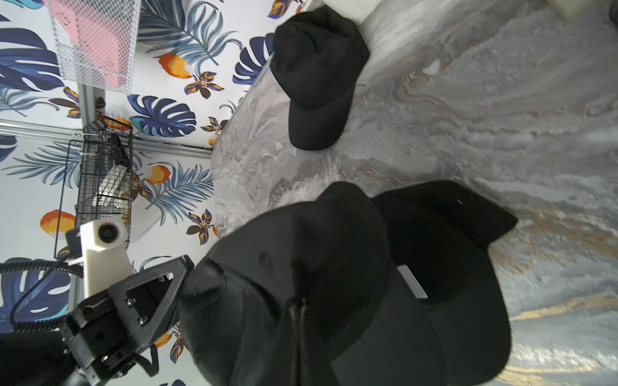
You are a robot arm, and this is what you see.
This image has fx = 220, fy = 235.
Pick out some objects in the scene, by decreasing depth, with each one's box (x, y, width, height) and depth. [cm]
- black wire basket: [75, 117, 58, 118], 59.6 cm
- white mesh basket: [47, 0, 93, 94], 38.2 cm

